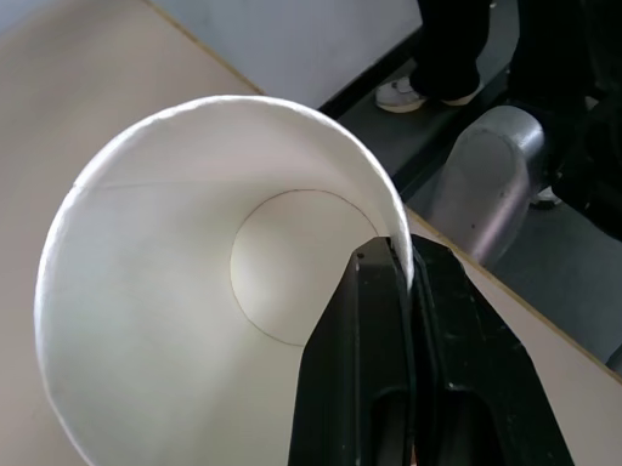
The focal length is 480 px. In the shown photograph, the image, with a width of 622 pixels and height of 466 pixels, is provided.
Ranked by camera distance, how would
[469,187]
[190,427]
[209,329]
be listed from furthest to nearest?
1. [469,187]
2. [209,329]
3. [190,427]

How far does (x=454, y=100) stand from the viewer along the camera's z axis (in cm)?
111.7

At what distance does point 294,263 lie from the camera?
14.9 cm

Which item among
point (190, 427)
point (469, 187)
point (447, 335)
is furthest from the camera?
point (469, 187)

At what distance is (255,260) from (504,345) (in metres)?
0.097

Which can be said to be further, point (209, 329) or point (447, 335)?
point (209, 329)

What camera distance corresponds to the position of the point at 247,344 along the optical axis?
145mm

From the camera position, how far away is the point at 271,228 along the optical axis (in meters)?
0.147

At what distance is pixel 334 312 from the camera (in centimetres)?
7.2

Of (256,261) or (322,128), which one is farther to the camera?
(256,261)

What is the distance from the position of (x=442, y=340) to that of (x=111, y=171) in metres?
0.065

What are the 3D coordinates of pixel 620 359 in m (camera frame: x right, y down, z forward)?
(0.276, 0.114, 0.410)

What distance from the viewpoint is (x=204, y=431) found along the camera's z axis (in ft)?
0.351

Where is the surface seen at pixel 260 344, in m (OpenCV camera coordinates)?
(-0.015, 0.034, 0.148)

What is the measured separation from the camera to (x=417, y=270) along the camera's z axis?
7.6cm

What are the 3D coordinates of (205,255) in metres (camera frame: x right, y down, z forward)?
(-0.030, 0.006, 0.140)

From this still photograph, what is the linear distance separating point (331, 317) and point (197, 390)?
6.1 centimetres

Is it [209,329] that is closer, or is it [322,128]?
[322,128]

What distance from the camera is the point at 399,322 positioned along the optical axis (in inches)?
2.64

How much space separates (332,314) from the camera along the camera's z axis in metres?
0.072

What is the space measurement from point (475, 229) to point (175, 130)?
0.449 meters

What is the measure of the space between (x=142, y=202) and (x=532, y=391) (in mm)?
82
